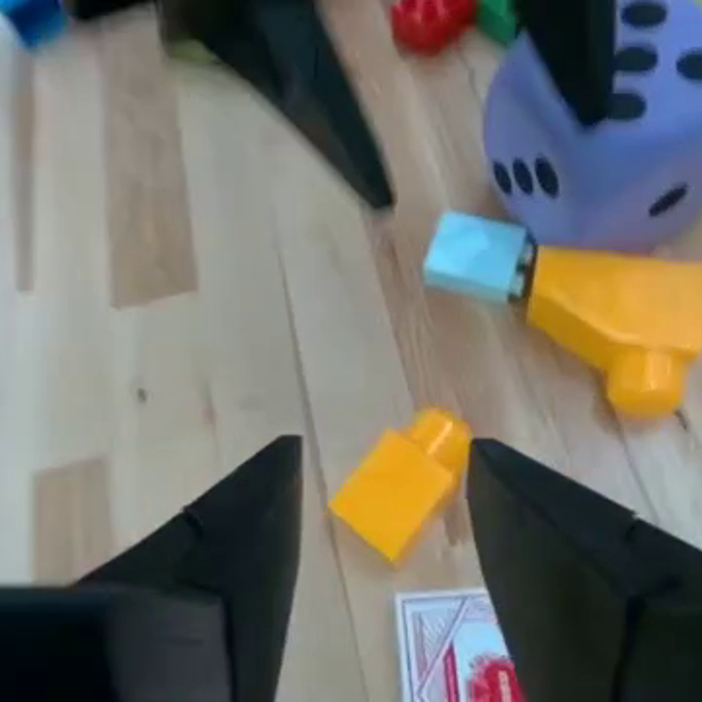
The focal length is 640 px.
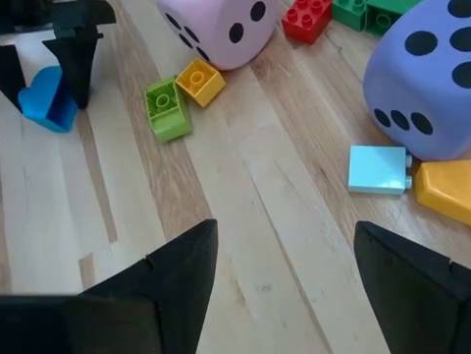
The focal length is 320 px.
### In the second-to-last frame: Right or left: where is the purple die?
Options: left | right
right

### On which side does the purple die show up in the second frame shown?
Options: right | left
right

